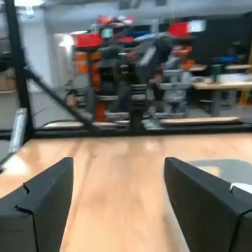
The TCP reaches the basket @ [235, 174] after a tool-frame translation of 211 mm right, 141 mm down and 214 mm forward.
